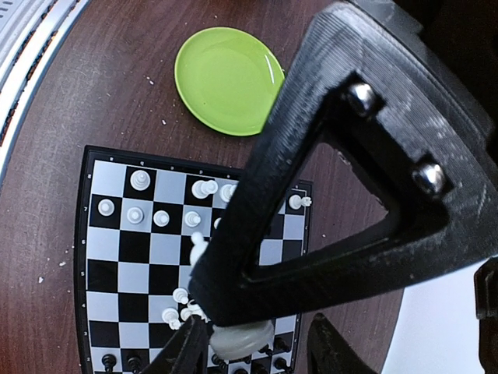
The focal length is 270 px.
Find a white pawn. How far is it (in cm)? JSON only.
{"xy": [203, 188], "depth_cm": 26.0}
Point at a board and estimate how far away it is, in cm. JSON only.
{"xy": [130, 266], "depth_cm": 23.3}
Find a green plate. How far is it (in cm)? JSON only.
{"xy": [229, 75], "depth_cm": 31.5}
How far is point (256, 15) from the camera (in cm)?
35.2
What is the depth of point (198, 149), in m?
0.29
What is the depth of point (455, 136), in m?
0.04
